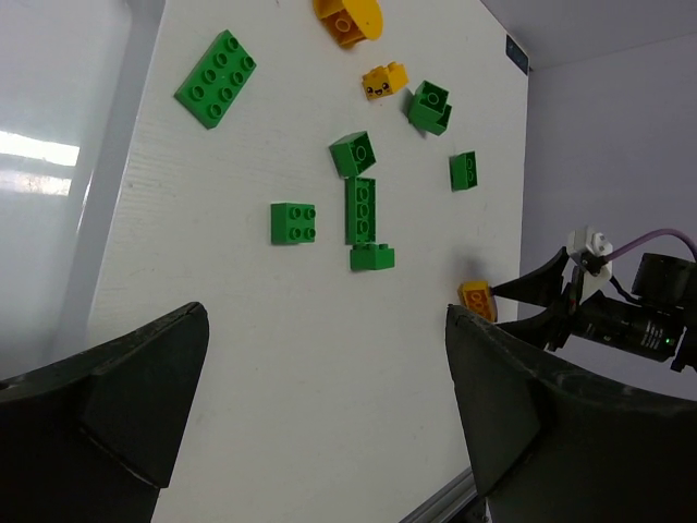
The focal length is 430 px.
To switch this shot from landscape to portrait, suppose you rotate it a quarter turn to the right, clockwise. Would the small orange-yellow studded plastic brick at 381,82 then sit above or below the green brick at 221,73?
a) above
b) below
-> b
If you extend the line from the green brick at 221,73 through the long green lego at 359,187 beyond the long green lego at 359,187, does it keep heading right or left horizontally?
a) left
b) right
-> b
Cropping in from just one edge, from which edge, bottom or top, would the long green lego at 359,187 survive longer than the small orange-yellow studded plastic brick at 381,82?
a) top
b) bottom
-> a
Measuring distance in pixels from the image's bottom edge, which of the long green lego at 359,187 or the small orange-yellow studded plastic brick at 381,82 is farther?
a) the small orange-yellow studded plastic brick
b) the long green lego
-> a
